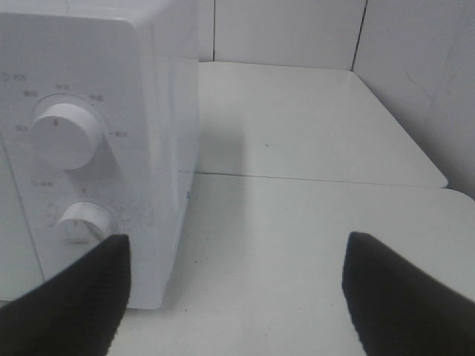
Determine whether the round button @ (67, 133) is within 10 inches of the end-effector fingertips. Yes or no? yes
